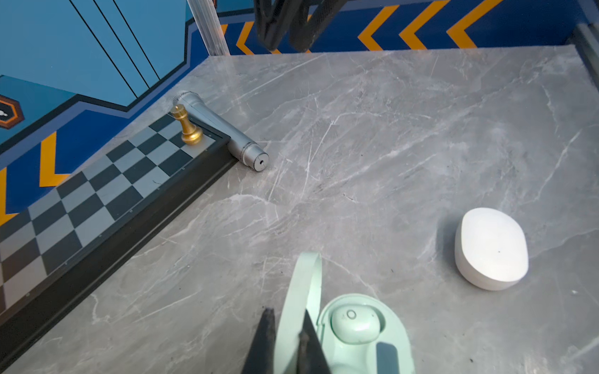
Please tell me the depth of the surface at (x=497, y=90) as seen from the camera. Reply in plain English.
It's roughly 13.3 in from the lens.

Please tell me the depth of the surface at (x=135, y=211) as seen from the camera. Reply in plain English.
It's roughly 9.9 in from the lens.

Please tell me the depth of the surface at (x=50, y=189) as seen from the camera. Reply in plain English.
It's roughly 15.3 in from the lens.

Please tell me the depth of the surface at (x=245, y=204) as seen from the camera. Reply in plain English.
It's roughly 11.1 in from the lens.

Please tell me the depth of the surface at (x=424, y=8) as seen from the camera. Reply in plain English.
It's roughly 17.8 in from the lens.

Please tell me the depth of the surface at (x=313, y=238) as seen from the camera. Reply in plain English.
It's roughly 9.5 in from the lens.

Let me know the depth of the surface at (x=196, y=310). Reply in plain English.
Maybe 8.4 in.

